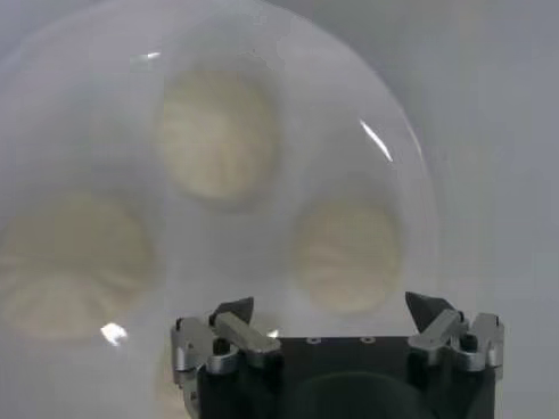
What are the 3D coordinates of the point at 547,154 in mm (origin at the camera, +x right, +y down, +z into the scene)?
(252, -52, 330)

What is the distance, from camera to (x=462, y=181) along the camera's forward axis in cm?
30.9

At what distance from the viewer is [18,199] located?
0.745ft

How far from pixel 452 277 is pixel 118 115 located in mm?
279

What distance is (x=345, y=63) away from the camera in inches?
10.19

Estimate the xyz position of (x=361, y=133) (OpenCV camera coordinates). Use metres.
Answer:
(0.061, -0.055, 0.272)

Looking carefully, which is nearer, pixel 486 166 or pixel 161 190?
pixel 161 190

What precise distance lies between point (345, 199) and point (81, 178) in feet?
0.567

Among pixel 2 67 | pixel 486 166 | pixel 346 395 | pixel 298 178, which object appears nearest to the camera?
pixel 346 395

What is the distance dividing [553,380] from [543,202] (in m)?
0.175

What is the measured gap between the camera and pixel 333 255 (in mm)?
275

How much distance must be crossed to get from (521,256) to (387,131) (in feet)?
0.604

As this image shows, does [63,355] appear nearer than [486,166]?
Yes

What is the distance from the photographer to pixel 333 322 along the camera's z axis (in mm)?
274

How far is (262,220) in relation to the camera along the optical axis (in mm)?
264

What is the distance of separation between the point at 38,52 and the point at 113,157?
66 mm

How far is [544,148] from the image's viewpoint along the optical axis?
32.9 cm

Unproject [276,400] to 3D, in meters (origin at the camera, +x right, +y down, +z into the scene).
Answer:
(-0.001, 0.065, 0.128)

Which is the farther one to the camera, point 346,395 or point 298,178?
point 298,178

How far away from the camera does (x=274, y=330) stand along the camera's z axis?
26.5 centimetres

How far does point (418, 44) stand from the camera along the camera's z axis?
0.299 metres

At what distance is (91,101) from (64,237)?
82 millimetres

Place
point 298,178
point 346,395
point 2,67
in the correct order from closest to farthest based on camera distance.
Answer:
point 346,395, point 2,67, point 298,178
